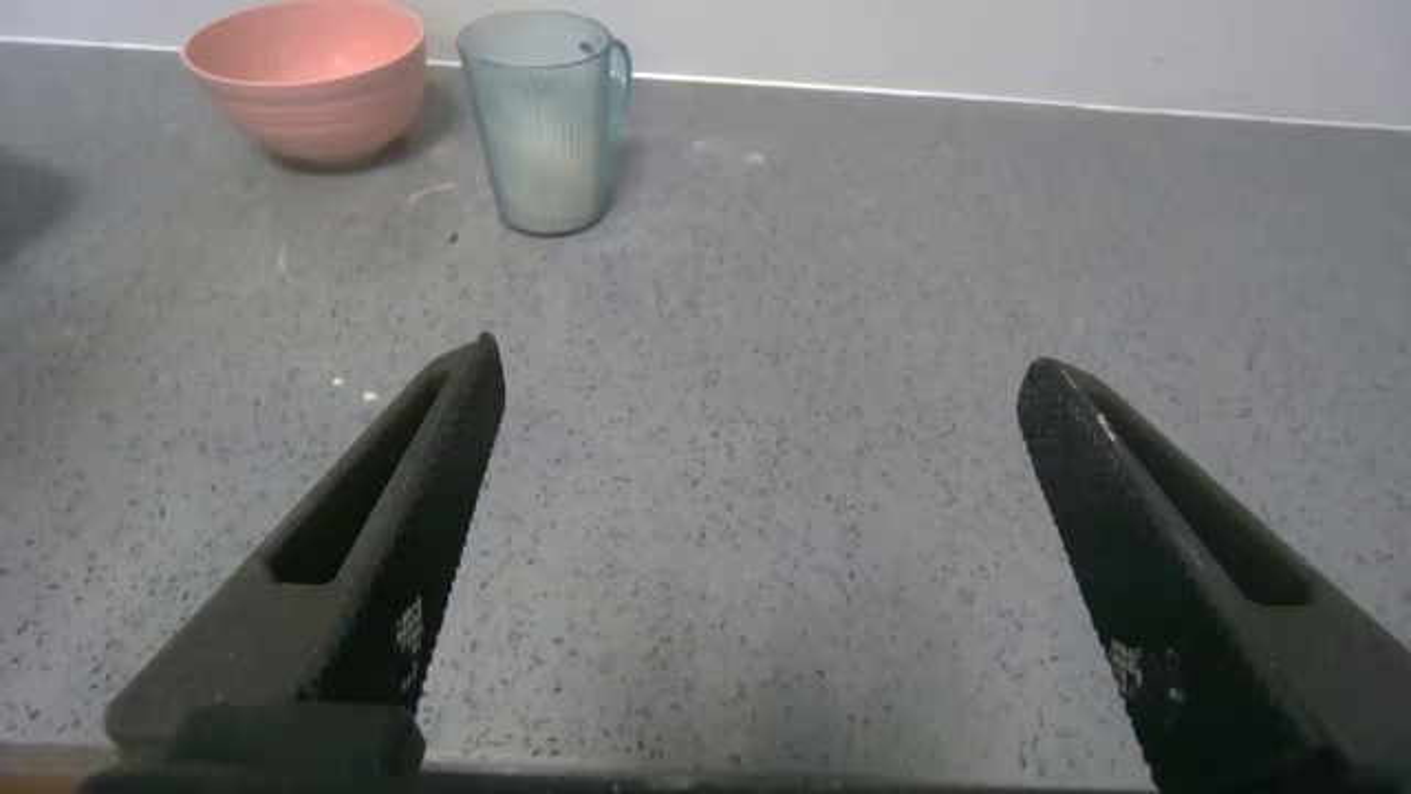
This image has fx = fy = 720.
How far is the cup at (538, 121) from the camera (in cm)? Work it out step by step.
Actual span: about 8.8 cm
Endpoints: (481, 136), (629, 99)
Span in pixels = sqrt((629 - 481)^2 + (136 - 99)^2) = 153 px
Distance = focal length * actual span / span in pixels = 720 * 8.8 / 153 = 41.4 cm
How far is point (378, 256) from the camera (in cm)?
42.7
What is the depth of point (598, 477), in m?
0.32
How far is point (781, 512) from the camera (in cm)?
31.6
